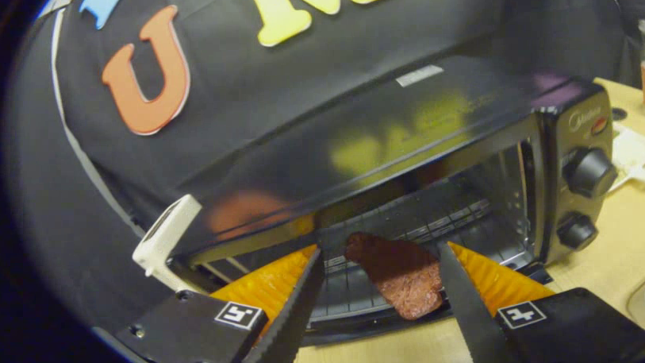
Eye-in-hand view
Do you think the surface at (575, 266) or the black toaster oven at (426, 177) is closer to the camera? the black toaster oven at (426, 177)
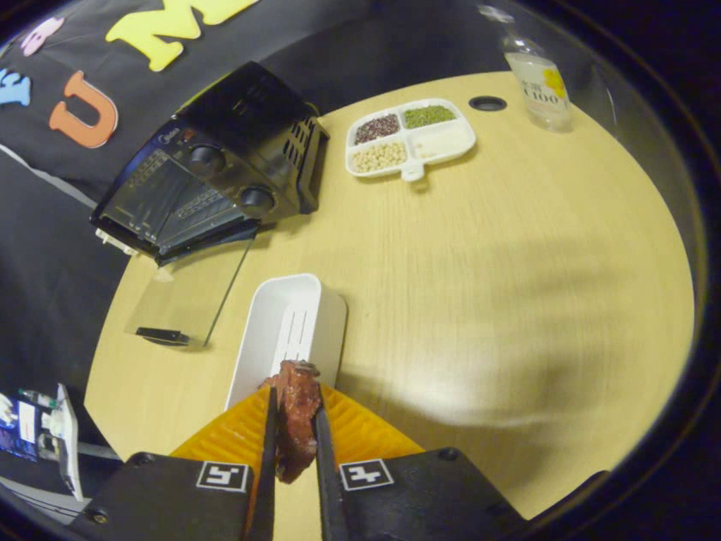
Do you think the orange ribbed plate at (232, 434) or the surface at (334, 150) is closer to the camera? the orange ribbed plate at (232, 434)
